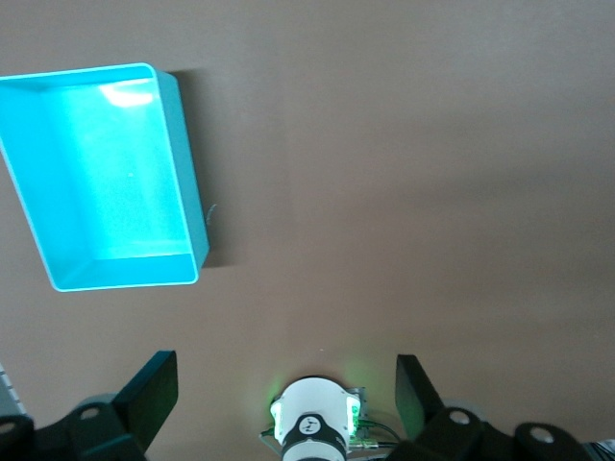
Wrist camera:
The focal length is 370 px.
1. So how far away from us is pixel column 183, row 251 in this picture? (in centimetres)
The depth is 68.1 centimetres.
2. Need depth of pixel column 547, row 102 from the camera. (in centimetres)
Looks like 58.1 centimetres.
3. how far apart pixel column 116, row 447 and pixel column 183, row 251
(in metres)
0.627 metres or so.
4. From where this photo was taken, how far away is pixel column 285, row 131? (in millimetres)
About 603 millimetres from the camera.
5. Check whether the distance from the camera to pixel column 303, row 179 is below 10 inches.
no
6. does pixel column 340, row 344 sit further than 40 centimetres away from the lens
yes
